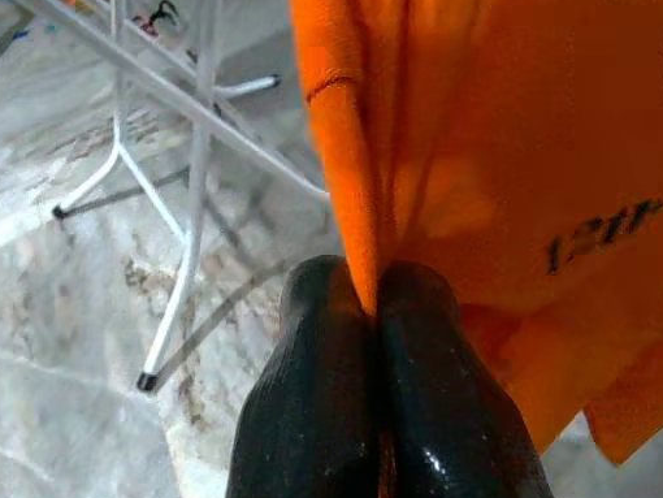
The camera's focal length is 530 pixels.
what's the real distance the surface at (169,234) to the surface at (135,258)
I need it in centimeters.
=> About 7.6 cm.
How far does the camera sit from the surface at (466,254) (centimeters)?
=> I'd estimate 11.1 cm.
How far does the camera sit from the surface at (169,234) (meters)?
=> Its depth is about 1.018 m.
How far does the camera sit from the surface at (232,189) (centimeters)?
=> Approximately 106.9 cm.
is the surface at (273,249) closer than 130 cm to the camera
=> yes
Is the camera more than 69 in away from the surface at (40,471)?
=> no
